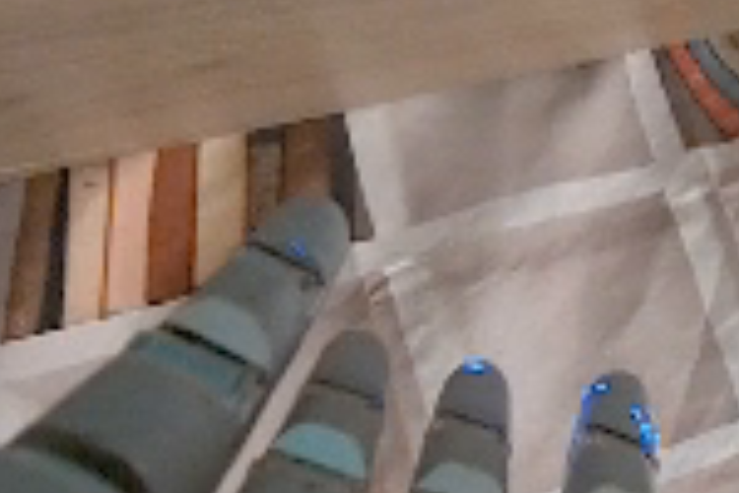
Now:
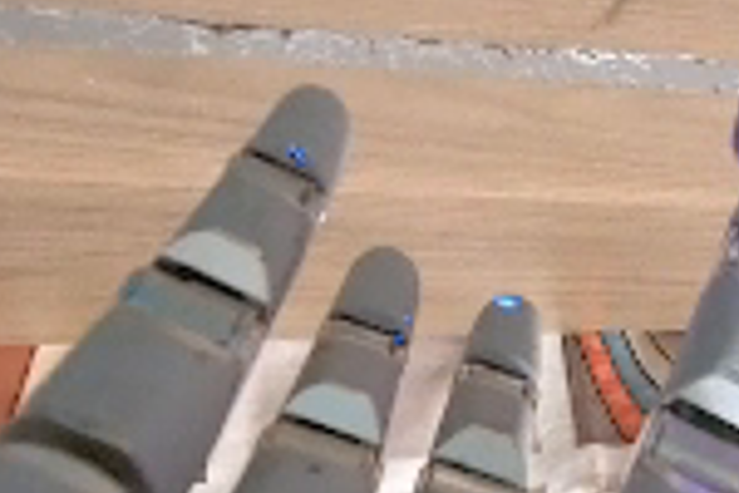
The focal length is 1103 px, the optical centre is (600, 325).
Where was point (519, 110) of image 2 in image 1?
out of view
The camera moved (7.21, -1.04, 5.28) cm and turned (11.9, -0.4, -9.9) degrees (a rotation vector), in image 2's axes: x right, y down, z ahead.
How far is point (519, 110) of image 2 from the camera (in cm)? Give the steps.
Same point in image 1: out of view, so can't triangulate
Estimated depth ≈ 37.6 cm
